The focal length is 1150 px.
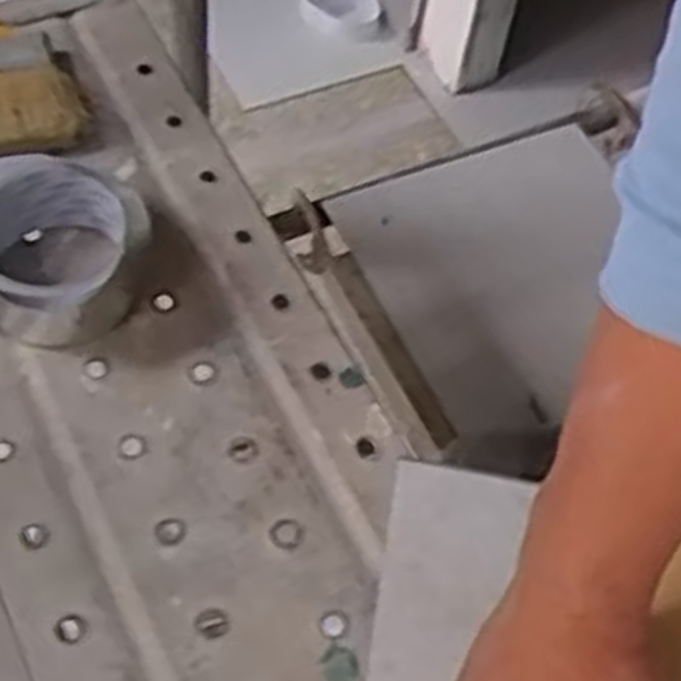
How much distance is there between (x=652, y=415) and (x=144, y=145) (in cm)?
38.4

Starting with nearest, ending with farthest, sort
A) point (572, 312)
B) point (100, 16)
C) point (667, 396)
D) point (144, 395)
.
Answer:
point (667, 396) → point (144, 395) → point (100, 16) → point (572, 312)

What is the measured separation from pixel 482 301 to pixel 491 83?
0.91m

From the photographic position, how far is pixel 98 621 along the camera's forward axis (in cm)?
52.0

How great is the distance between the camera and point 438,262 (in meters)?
1.09

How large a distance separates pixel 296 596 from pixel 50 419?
0.15 metres

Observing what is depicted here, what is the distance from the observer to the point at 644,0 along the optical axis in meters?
2.00

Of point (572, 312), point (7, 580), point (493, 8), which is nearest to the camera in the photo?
point (7, 580)

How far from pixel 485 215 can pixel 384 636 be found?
65.7 cm

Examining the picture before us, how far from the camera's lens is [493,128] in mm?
1822

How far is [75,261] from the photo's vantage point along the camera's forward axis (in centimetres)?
61.9

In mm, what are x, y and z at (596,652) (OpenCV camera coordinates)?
(87, 107, 403)

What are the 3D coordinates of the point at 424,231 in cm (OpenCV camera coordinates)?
(8.1, -10.5, 110.8)

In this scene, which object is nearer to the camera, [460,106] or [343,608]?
[343,608]

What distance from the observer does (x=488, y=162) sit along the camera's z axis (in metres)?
1.16

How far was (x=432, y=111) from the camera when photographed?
1831 millimetres

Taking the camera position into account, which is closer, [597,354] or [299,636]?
[597,354]

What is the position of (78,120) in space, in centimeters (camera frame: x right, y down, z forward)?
(-15.1, -12.6, 65.3)

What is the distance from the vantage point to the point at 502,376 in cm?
102.9

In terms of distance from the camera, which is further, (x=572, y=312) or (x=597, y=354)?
(x=572, y=312)

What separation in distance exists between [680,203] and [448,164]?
0.82m

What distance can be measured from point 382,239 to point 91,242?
0.51m
